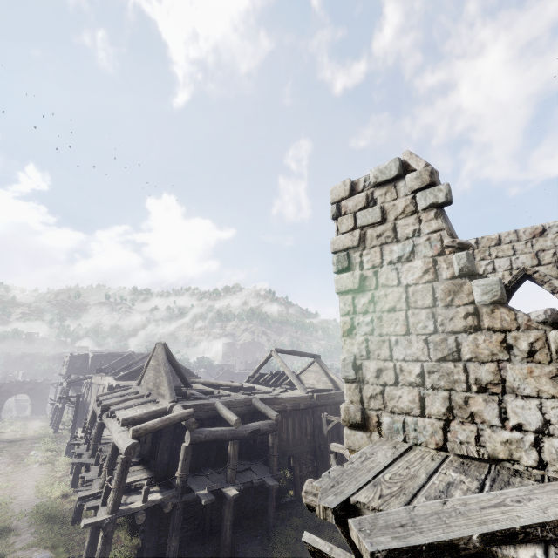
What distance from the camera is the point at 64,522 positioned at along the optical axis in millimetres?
14070

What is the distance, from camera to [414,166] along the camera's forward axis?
200 inches

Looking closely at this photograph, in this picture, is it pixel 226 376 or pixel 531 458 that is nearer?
pixel 531 458

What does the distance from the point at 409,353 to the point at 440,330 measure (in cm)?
61

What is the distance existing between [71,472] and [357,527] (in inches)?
1012

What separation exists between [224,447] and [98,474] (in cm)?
579

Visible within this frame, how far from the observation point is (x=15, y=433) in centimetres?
2906

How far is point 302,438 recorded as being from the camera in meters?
17.8

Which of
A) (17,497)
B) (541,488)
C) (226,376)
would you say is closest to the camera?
(541,488)

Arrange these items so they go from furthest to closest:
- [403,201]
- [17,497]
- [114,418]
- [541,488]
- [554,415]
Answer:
[17,497]
[114,418]
[403,201]
[554,415]
[541,488]

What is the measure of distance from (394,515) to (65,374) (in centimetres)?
5023

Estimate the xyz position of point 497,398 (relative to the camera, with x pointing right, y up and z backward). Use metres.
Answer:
(2.94, -1.61, -3.75)

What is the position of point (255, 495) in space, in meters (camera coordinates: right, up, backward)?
(-1.30, -11.71, -15.08)

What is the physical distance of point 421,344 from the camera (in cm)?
448

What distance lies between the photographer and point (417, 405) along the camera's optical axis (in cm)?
436

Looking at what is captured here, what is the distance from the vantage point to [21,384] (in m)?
46.0

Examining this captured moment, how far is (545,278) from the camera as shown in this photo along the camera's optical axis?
773 centimetres

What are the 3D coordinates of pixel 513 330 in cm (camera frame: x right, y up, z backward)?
(317, -70, -377)

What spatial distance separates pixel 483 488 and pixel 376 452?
4.20 feet

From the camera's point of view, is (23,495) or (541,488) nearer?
(541,488)

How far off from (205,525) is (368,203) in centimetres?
1618

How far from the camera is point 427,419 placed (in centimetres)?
423

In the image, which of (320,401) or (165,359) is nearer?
(165,359)
